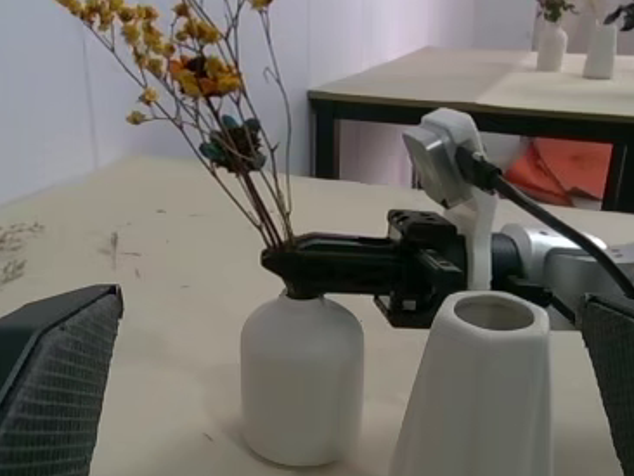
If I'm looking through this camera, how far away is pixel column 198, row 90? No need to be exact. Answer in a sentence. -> The depth is 0.31 m.
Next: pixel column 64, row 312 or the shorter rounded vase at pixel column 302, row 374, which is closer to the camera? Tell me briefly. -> Closer: pixel column 64, row 312
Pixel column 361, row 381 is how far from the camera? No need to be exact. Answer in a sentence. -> It's about 0.38 m away.
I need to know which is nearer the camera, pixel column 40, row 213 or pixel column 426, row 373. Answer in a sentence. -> Pretty sure it's pixel column 426, row 373.
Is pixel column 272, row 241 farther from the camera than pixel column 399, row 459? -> yep
